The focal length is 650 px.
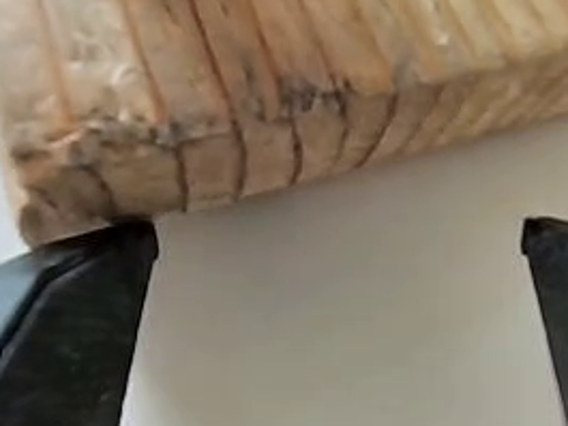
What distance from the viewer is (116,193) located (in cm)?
8.7

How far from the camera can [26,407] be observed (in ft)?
0.221

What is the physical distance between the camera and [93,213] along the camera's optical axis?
0.088m

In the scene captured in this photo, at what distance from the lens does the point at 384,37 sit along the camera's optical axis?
0.092 meters

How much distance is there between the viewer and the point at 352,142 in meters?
0.100

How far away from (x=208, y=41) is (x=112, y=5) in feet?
0.041

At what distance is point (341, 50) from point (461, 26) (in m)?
0.020

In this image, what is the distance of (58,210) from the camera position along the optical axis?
0.281ft

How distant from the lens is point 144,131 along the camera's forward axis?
81 millimetres

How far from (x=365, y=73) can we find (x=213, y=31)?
0.021 m

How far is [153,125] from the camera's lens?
8.1 centimetres

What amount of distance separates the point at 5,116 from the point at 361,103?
44mm

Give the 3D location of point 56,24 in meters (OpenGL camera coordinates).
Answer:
(-0.027, 0.023, -0.083)

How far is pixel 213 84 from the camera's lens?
8.5cm

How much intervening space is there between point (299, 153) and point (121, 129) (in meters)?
0.027

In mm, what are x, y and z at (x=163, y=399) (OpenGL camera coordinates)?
(-18, -28, -102)

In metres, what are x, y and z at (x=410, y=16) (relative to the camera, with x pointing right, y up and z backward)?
(0.019, 0.029, -0.095)

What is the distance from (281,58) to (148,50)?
0.017 metres
